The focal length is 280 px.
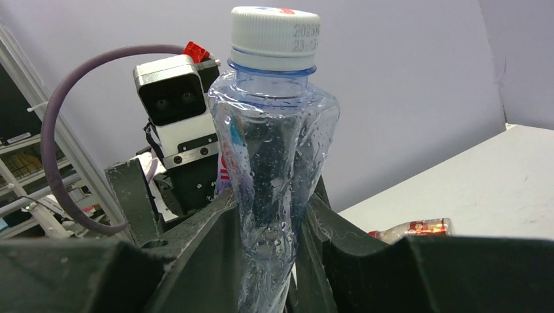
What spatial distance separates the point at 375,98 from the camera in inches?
28.42

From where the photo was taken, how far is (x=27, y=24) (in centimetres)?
54.6

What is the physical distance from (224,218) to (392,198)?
0.676 metres

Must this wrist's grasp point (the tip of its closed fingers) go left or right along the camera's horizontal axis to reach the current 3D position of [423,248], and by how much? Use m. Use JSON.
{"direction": "right", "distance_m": 0.021}

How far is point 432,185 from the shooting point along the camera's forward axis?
67.5 centimetres

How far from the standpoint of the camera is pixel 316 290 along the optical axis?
92 millimetres

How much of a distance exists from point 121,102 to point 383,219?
627mm

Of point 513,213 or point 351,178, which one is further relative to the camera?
point 351,178

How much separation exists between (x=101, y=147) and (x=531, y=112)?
103.2 cm

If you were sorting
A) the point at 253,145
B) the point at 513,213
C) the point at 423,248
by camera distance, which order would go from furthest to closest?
the point at 513,213
the point at 253,145
the point at 423,248

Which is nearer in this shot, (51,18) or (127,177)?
(127,177)

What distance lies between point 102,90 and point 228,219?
1.997 feet

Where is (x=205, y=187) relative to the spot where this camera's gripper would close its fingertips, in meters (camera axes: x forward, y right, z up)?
(0.071, -0.051, -0.006)

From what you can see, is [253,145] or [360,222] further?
[360,222]

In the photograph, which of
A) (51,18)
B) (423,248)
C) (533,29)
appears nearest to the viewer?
(423,248)

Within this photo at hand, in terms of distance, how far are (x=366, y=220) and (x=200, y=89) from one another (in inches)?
22.46

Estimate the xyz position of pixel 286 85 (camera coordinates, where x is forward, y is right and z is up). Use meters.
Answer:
(0.100, 0.004, 0.025)

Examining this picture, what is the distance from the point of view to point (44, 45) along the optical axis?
22.00 inches

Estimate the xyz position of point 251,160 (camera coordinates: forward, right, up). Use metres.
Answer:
(0.106, -0.009, -0.001)

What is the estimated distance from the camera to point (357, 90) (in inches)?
27.97

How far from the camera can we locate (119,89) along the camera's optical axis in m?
0.588

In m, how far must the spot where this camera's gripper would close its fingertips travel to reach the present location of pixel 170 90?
0.102

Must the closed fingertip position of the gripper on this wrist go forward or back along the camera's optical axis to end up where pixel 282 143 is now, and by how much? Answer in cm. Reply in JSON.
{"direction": "back", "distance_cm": 4.6}

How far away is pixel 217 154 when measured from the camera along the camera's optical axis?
0.723 ft

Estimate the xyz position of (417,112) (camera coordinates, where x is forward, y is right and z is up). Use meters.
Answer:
(0.748, 0.377, 0.116)

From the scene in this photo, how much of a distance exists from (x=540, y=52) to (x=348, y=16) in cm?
43.0

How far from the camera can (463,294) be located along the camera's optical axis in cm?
3.0
